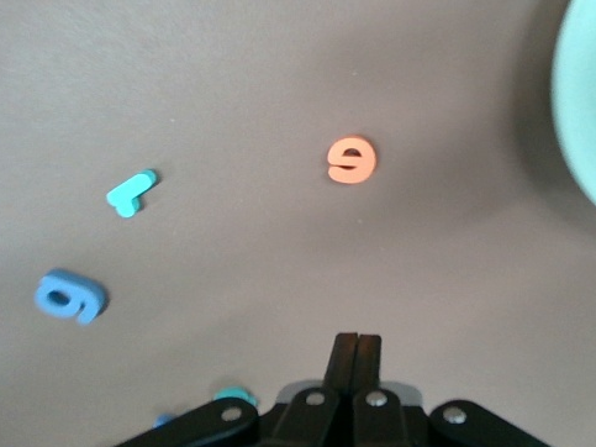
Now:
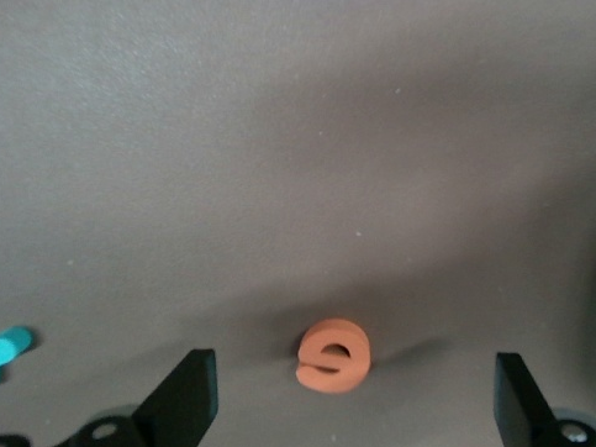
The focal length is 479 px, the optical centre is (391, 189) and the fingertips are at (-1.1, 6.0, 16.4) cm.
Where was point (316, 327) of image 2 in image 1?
[337, 140]
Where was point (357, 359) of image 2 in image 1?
[366, 158]
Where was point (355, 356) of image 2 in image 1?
[365, 156]
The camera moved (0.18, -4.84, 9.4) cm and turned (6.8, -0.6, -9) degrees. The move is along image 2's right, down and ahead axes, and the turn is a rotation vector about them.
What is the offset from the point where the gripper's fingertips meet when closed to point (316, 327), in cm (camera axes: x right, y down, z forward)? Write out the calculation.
Same point in image 1: (337, 140)
Lens distortion: small
Corrected for the turn = (337, 140) rotated by (-6.8, 0.6, 9) degrees = (346, 189)
Parallax in y = 189 - 327 = -138 px
Pixels from centre = 189 - 189 = 0 px
Depth = (focal length * move down - pixels from centre * move ahead) / parallax = (479 * (-4.84) - 0 * 9.4) / (-138) = (-2318.36 - 0) / (-138) = -2318.36 / (-138) = 16.8 cm
Right of the camera = (x - centre x) * depth / focal length = (316 - 391) * 16.8 / 479 = -2.6 cm
Down from the camera = (y - centre y) * depth / focal length = (327 - 189) * 16.8 / 479 = 4.8 cm
From the fingertips = (right, down, depth) - fingertips = (-2.6, 4.8, 16.8) - (-1.1, 6.0, 16.4) = (-1.5, -1.2, 0.4) cm
Between the fingers? maybe
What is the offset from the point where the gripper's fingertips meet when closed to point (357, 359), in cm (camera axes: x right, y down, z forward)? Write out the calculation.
Same point in image 1: (366, 158)
Lens distortion: small
Corrected for the turn = (366, 158) rotated by (-6.8, 0.6, 9) degrees = (372, 212)
Parallax in y = 212 - 359 = -147 px
Pixels from centre = 212 - 189 = 23 px
Depth = (focal length * move down - pixels from centre * move ahead) / parallax = (479 * (-4.84) - 23 * 9.4) / (-147) = (-2318.36 - 216.2) / (-147) = -2534.56 / (-147) = 17.2 cm
Right of the camera = (x - centre x) * depth / focal length = (357 - 391) * 17.2 / 479 = -1.2 cm
Down from the camera = (y - centre y) * depth / focal length = (359 - 189) * 17.2 / 479 = 6.1 cm
From the fingertips = (right, down, depth) - fingertips = (-1.2, 6.1, 17.2) - (-1.1, 6.0, 16.4) = (-0.1, 0.1, 0.8) cm
Between the fingers? maybe
